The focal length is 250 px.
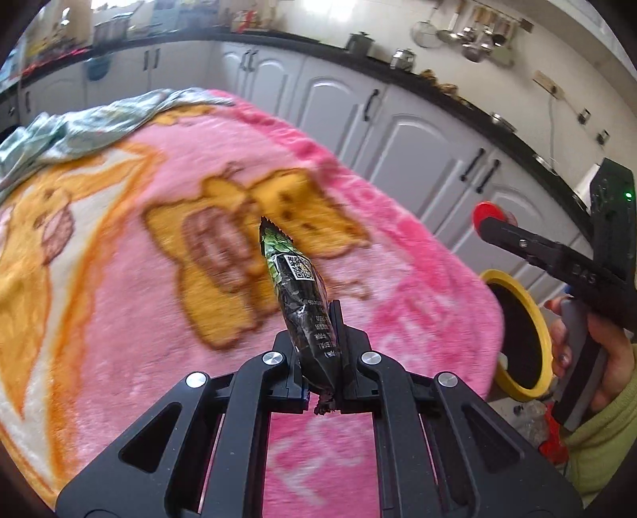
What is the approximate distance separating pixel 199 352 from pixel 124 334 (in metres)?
0.06

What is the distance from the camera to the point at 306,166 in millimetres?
311

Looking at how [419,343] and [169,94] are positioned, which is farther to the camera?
[169,94]

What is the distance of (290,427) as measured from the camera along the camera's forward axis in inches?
4.82

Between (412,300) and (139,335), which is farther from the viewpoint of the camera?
(412,300)

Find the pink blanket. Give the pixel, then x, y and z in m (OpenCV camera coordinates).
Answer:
(120, 247), at (-0.172, -0.005, 0.161)

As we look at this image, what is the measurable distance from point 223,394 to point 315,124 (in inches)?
40.61

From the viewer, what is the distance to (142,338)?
12.7 centimetres

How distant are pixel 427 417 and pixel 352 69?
3.159 feet

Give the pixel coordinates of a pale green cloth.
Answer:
(80, 124)

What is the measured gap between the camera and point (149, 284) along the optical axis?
0.502ft

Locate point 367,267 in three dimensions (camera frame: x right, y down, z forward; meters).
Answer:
(0.047, 0.014, 0.235)

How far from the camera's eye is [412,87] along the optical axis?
0.60 m

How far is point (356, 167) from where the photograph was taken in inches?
35.44

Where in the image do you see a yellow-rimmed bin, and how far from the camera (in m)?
(518,335), 0.403 m

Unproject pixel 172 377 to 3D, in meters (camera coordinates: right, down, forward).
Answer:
(-0.091, 0.077, 0.119)

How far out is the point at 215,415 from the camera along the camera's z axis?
0.201 feet

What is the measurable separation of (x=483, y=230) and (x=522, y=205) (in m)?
0.65

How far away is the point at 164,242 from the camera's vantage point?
0.594ft

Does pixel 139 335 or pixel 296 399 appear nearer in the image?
pixel 296 399
